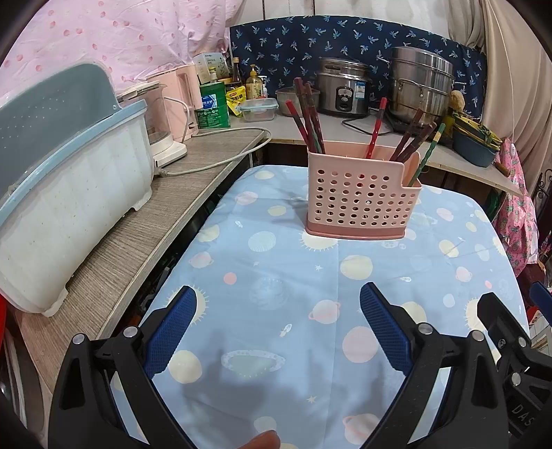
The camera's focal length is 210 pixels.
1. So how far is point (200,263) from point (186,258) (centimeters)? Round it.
About 3 cm apart.
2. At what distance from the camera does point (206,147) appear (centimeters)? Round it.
Estimated at 53 cm.
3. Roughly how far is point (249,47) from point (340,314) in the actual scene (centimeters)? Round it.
Around 127 cm.
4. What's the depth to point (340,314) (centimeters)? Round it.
That's 25 cm.
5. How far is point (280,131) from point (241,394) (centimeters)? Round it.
Somewhere around 69 cm.
